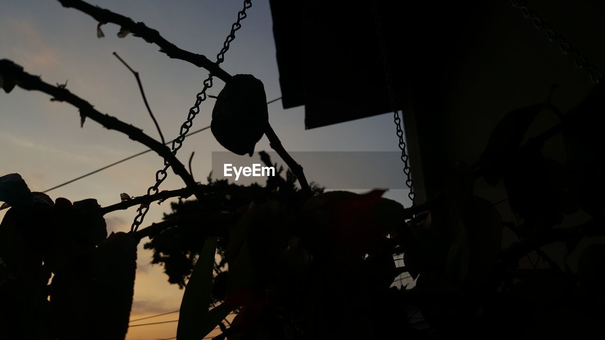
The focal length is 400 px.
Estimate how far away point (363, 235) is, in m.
0.30
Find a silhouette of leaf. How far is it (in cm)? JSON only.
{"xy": [482, 239], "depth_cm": 32.5}
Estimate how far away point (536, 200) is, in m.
0.39
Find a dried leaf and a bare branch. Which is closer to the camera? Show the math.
Dried leaf: at (114, 285), depth ≈ 28.5 cm
Bare branch: at (177, 193), depth ≈ 40.9 cm
Compare the depths: 28.5 < 40.9
Answer: dried leaf
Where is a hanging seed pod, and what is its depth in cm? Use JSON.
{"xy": [240, 114], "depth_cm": 38.9}
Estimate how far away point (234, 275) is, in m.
0.30
